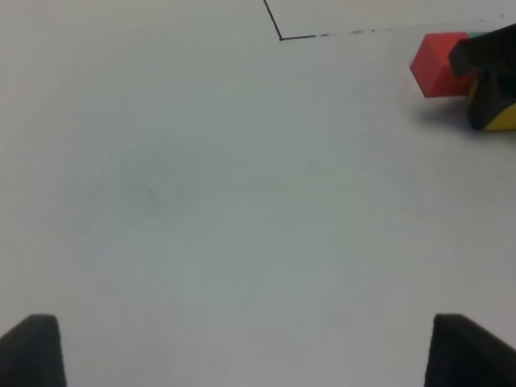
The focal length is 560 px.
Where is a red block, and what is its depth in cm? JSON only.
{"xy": [431, 68], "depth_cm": 47.1}
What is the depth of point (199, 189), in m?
0.410
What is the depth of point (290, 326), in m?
0.354
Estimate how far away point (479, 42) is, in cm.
39.9
